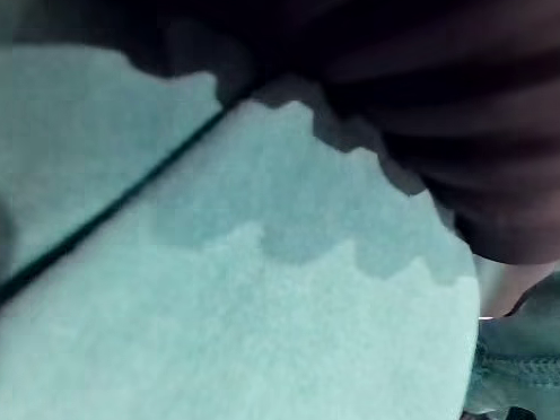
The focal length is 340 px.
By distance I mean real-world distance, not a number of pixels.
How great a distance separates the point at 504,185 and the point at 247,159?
0.052m

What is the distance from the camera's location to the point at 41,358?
4.9cm

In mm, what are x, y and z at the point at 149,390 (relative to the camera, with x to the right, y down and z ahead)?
(-20, 28, 52)

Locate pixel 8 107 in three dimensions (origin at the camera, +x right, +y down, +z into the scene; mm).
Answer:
(-42, -16, 58)

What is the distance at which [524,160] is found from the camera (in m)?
0.059

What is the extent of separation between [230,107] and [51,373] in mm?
55

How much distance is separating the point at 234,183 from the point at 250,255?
1.4 centimetres

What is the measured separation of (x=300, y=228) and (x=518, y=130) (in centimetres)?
4.3

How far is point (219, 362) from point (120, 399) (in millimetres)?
16

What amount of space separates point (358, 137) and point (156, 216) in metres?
0.045

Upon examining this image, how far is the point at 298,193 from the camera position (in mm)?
73

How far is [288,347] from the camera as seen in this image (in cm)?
6.6

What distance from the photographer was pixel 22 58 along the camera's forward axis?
0.200ft

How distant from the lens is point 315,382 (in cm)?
6.8

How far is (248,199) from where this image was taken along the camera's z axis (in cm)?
6.8

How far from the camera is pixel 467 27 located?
0.150 ft

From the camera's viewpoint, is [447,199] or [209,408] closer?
[209,408]

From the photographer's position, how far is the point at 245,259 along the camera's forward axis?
0.067 metres

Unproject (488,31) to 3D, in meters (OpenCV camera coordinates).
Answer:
(0.028, -0.024, 0.045)
